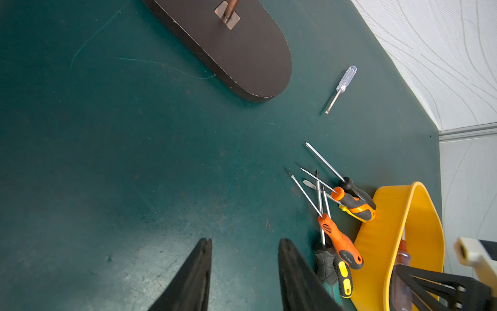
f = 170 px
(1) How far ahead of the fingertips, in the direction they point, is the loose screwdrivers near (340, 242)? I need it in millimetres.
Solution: 95 mm.
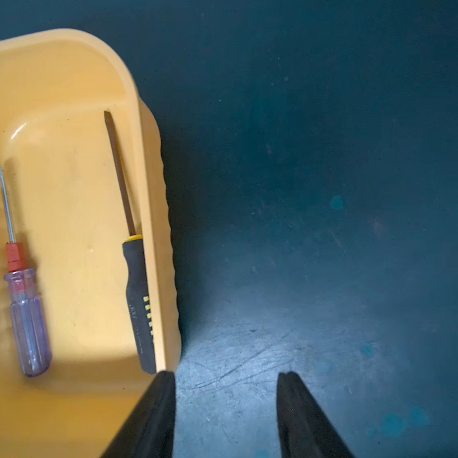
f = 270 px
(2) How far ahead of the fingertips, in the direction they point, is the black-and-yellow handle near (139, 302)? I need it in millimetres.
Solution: 97 mm.
